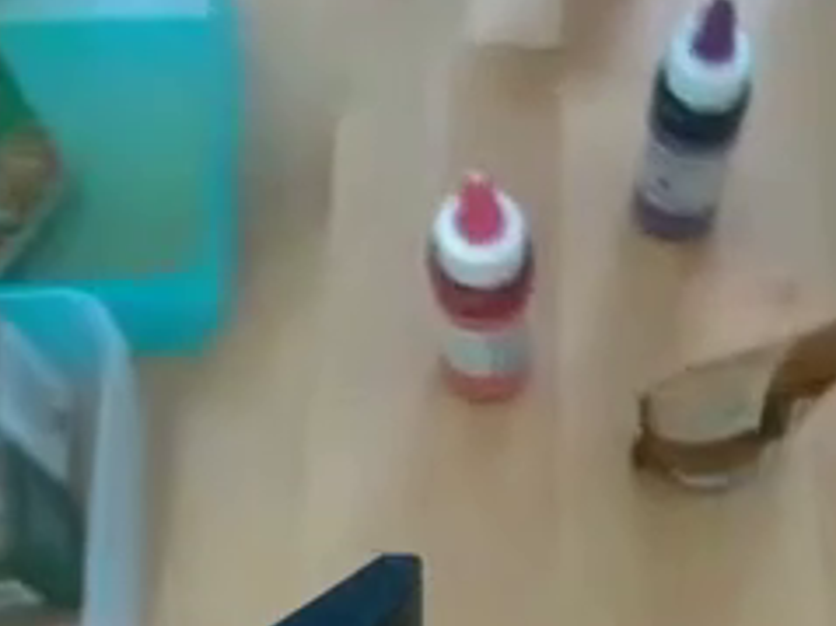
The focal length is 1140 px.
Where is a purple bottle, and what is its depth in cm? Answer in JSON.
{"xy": [701, 103], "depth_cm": 37.9}
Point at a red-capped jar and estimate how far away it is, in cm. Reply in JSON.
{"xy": [480, 239], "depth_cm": 34.3}
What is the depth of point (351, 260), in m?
0.451
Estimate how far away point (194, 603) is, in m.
0.396
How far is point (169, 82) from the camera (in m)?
0.481
